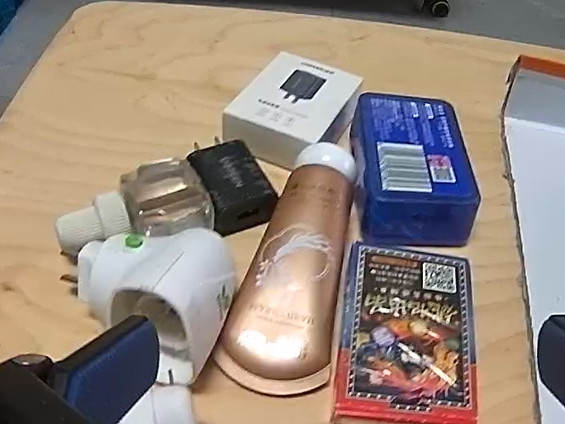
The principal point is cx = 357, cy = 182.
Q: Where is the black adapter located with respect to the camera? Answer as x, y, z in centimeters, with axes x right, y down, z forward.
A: (-5.7, 0.1, 30.6)
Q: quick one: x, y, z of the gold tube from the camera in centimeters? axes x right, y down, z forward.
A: (-2.5, 3.9, 27.1)
